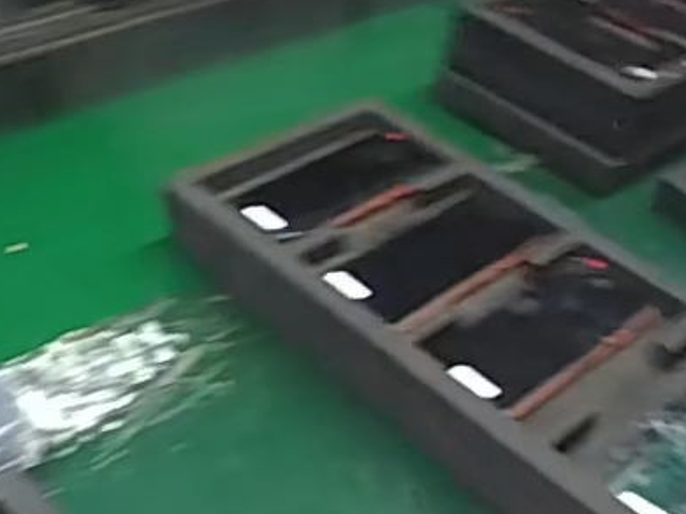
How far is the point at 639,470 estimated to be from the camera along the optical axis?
0.595 metres

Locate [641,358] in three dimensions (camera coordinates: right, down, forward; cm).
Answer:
(19.9, 6.7, 65.9)

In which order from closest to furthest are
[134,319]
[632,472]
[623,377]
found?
[632,472] < [623,377] < [134,319]

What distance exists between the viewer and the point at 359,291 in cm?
71.8

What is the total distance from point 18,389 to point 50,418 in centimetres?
3.4

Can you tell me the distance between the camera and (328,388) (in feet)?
2.258

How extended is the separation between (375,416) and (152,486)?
0.492 feet

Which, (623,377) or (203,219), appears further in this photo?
(203,219)

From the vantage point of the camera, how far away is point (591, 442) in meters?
0.620

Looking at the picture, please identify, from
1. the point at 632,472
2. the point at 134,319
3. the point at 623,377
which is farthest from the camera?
the point at 134,319

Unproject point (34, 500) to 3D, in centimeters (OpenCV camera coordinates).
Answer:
(-17.7, 14.0, 57.8)

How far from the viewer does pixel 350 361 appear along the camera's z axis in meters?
0.670

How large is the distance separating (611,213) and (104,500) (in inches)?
20.59

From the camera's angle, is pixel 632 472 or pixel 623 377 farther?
pixel 623 377

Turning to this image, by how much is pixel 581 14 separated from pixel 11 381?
2.250 feet

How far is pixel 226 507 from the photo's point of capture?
0.625 metres

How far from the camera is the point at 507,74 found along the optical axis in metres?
0.986

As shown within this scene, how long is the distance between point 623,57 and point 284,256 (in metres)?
0.483

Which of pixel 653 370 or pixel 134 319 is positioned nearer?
pixel 653 370

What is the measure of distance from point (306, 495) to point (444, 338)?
0.507 feet

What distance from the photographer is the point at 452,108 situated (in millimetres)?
1059

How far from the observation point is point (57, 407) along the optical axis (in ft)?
2.219

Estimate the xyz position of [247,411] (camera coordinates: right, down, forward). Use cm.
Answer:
(-6.5, 10.5, 68.4)
